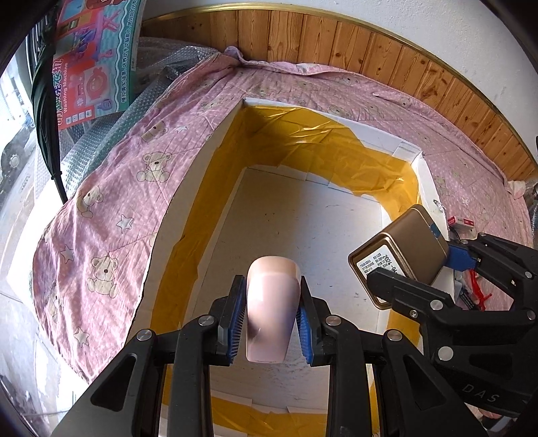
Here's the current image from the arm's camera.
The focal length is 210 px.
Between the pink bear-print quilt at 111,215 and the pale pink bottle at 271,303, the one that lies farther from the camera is the pink bear-print quilt.
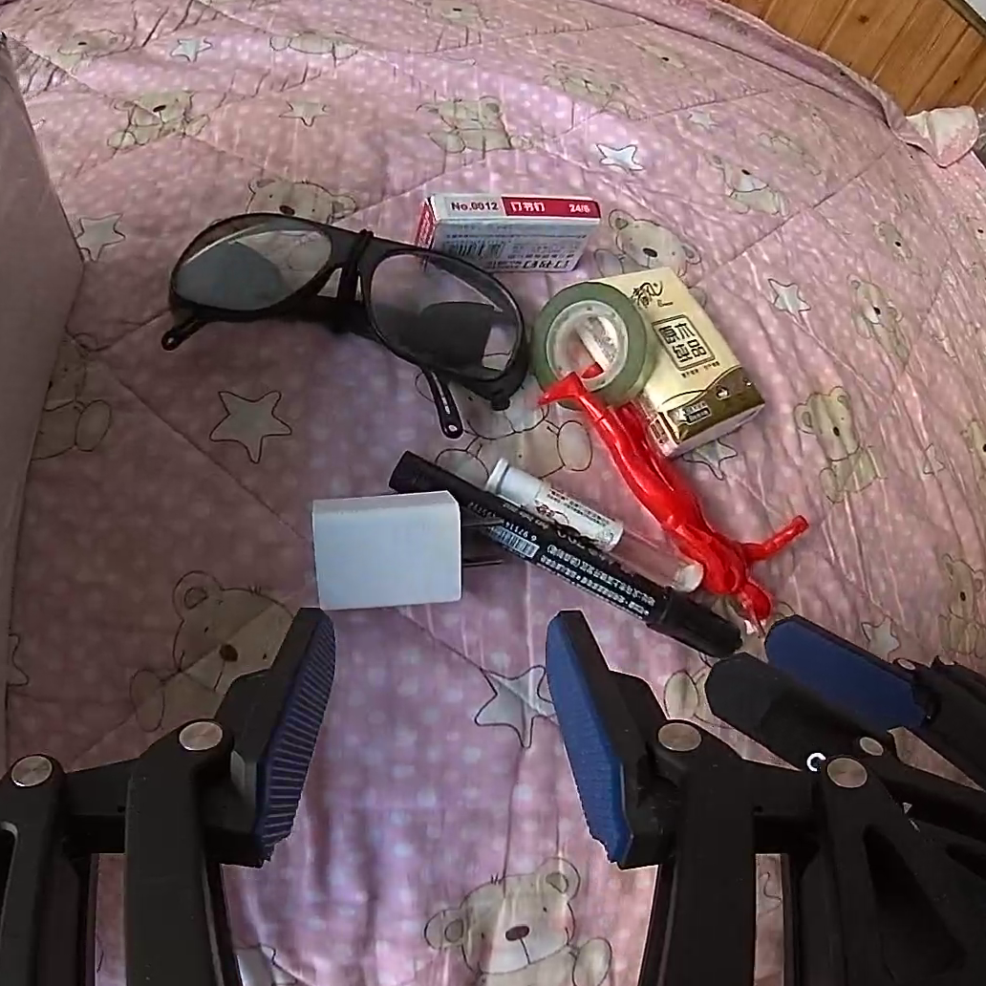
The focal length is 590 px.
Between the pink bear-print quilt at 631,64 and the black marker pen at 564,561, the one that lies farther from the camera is the pink bear-print quilt.
